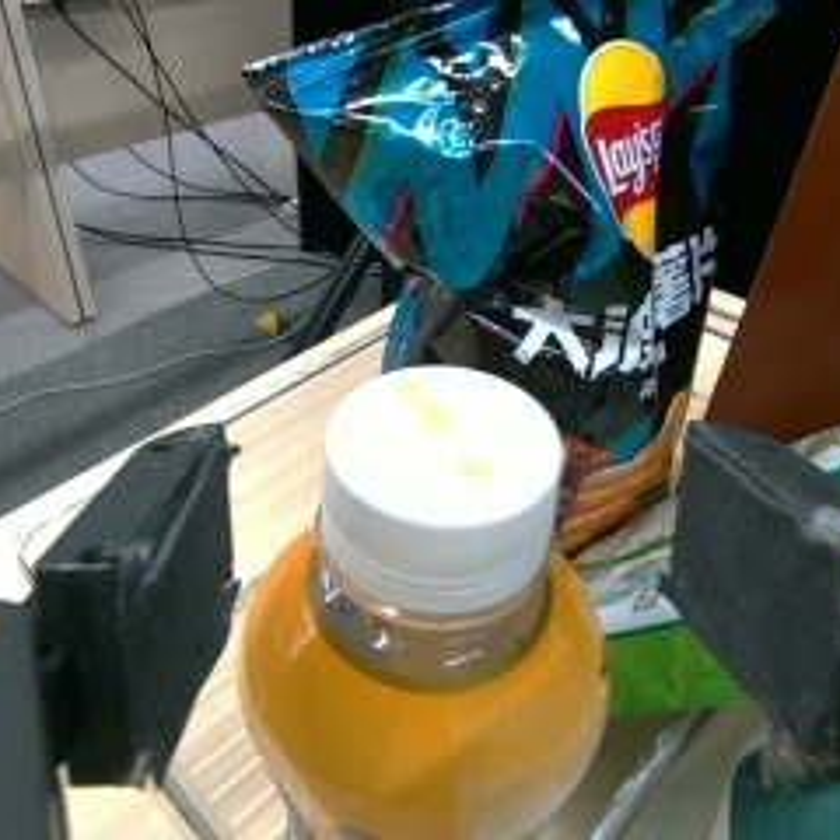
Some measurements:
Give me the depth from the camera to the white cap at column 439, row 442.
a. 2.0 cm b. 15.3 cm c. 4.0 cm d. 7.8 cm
d. 7.8 cm
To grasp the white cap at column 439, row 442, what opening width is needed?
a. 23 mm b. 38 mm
a. 23 mm
